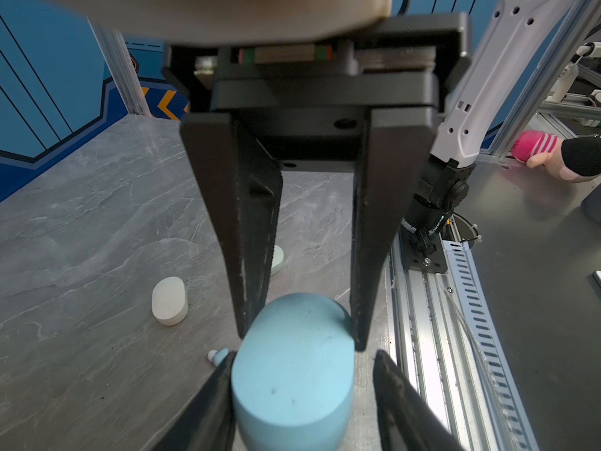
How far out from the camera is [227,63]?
0.265 ft

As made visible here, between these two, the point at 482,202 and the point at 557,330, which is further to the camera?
the point at 482,202

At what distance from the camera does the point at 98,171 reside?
549mm

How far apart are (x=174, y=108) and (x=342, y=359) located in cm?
86.0

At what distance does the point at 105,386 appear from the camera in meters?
0.29

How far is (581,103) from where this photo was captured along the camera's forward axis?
0.86m

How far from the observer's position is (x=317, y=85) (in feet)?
0.25

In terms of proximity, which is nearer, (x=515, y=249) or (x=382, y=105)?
(x=382, y=105)

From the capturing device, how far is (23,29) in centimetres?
49.5

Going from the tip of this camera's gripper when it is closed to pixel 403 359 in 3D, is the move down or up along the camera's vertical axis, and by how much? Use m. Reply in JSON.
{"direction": "down", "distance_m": 0.113}

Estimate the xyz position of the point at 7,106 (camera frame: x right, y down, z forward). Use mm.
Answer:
(-557, -211, 490)

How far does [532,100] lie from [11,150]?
109.2cm

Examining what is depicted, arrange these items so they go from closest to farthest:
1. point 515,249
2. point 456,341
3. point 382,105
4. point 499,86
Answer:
point 382,105 → point 499,86 → point 456,341 → point 515,249

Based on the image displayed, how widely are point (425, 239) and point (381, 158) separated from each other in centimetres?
40.3

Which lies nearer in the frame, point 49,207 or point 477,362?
point 477,362

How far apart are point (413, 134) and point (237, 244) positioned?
6.7 cm

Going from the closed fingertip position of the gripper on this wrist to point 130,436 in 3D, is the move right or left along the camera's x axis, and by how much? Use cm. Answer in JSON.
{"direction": "left", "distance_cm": 17.4}

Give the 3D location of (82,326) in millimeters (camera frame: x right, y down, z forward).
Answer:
(-281, 122, 337)

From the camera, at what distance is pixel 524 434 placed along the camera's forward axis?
27.6 cm

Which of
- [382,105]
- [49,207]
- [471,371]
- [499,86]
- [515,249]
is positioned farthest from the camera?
[49,207]

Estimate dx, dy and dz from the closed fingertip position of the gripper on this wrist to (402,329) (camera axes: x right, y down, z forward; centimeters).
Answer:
(14.0, 8.5, 25.4)

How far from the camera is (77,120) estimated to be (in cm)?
62.2

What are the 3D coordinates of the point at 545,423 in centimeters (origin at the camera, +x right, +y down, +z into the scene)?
(27.8, 20.9, 28.2)

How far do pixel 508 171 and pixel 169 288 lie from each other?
0.76 metres

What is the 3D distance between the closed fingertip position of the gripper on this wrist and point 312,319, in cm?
1.6

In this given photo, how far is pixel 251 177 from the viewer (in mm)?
102

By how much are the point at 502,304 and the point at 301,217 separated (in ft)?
1.12
